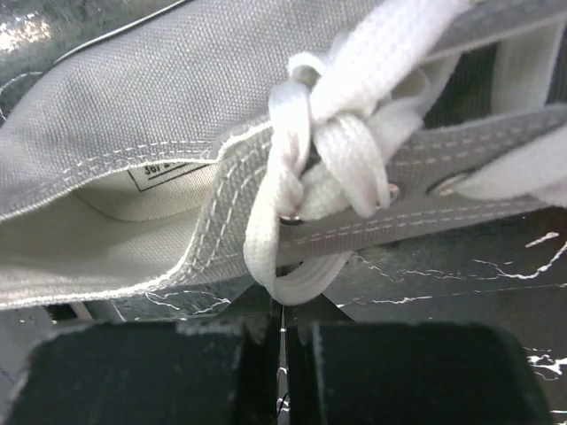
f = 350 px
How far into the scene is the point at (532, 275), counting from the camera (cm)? around 13.6 centimetres
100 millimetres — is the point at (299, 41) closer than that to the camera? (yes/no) yes
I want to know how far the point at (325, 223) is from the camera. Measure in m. around 0.073 metres
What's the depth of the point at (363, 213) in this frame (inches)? around 2.6 inches
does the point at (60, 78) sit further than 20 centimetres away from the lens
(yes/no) no
